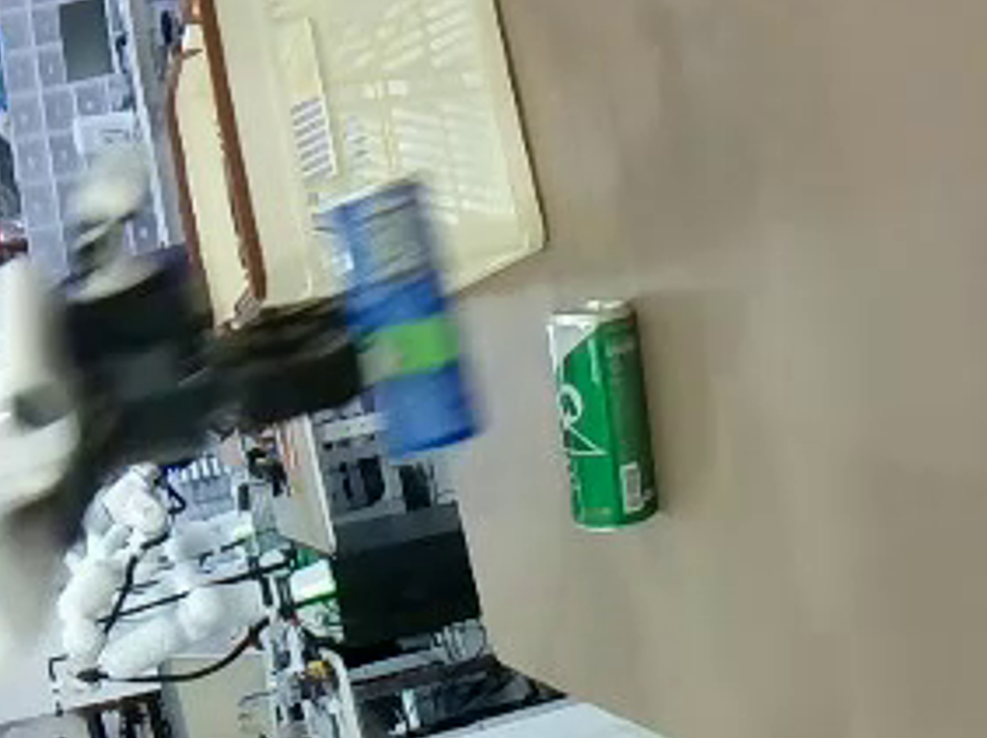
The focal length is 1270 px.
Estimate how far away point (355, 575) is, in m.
3.266
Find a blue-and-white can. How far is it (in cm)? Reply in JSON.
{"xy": [404, 320], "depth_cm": 58.2}
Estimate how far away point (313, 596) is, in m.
3.079
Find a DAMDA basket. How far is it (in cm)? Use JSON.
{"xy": [358, 120], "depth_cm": 79.4}
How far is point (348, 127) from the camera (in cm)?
79.1
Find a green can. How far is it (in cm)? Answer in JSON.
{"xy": [603, 414], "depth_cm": 72.3}
